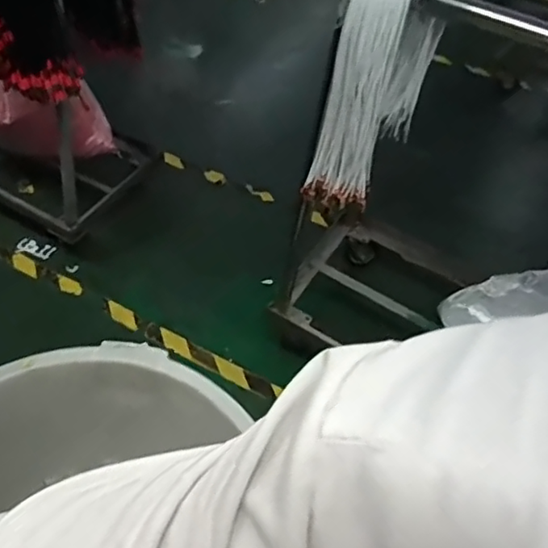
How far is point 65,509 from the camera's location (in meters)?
0.189

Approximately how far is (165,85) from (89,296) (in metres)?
0.663

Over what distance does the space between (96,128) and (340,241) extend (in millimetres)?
805

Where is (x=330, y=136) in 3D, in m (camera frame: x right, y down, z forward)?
(0.096, -0.239, 1.020)

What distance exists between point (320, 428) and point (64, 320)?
148.4cm

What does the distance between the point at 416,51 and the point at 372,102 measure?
0.233 metres

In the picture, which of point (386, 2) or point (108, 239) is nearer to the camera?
point (386, 2)

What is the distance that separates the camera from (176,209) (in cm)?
181.8

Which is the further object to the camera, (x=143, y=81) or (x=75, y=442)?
(x=143, y=81)

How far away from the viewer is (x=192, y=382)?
80.5cm

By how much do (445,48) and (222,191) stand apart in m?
1.148

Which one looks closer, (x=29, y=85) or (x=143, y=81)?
(x=29, y=85)

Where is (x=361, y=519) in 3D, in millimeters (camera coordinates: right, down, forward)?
(19, 55, 136)

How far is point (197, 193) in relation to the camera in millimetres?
1854

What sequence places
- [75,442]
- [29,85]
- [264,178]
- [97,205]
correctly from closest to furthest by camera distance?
[75,442], [29,85], [97,205], [264,178]

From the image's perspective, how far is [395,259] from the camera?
1.595 metres

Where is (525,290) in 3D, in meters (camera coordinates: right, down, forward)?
(0.568, 0.036, 1.379)

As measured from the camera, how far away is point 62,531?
177mm

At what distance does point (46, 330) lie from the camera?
4.947 feet

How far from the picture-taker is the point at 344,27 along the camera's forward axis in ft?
2.951

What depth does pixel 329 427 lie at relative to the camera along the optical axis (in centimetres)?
14.9

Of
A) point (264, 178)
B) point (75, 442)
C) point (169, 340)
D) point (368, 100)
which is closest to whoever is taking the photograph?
point (75, 442)

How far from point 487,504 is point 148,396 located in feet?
2.439
